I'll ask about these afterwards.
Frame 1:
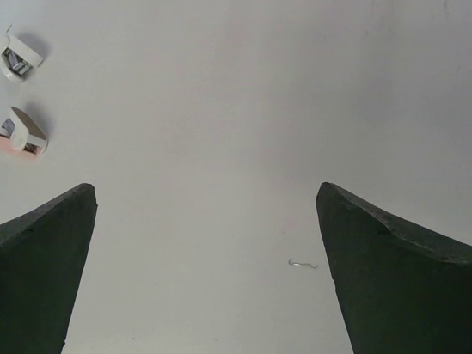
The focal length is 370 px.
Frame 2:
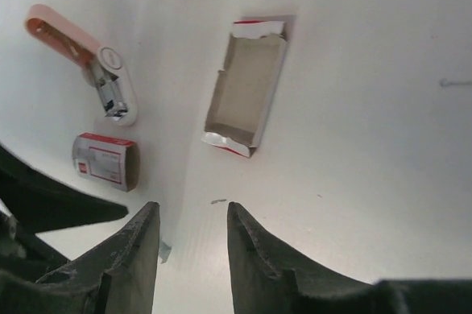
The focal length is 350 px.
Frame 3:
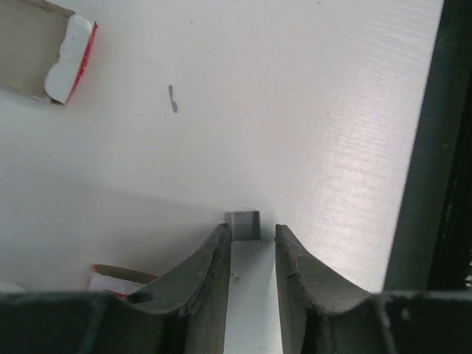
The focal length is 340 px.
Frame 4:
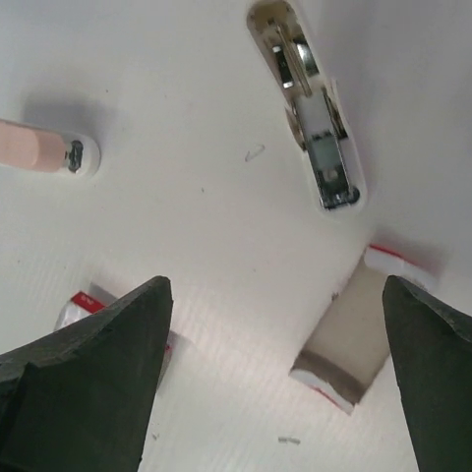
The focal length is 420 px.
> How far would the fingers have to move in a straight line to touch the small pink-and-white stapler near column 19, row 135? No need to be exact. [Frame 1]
31 cm.
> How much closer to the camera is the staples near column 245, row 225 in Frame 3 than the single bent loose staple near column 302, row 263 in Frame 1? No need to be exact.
12 cm.
